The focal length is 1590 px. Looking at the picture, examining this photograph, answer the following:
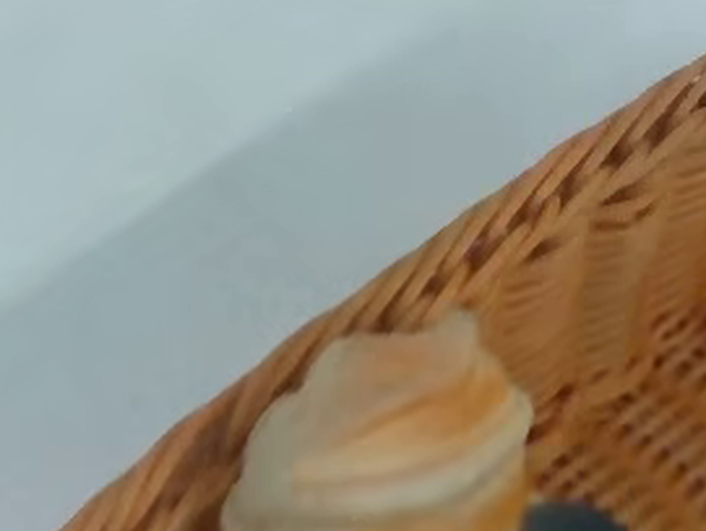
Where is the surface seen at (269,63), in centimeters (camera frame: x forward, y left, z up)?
(33.6, 1.8, 4.3)

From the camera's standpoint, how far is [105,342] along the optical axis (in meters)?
0.303

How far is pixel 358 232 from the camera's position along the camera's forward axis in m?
0.321

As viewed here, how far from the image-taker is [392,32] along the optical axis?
34.3cm

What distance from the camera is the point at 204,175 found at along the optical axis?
32.0 centimetres

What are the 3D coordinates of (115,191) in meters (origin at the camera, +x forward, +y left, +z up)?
(0.317, 0.047, 0.015)

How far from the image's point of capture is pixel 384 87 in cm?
33.6

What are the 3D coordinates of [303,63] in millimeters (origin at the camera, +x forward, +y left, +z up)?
(336, 10, 43)

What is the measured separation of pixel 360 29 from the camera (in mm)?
342

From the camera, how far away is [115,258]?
1.018 feet

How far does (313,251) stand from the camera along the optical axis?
1.041 ft

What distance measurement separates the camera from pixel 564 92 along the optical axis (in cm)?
34.5
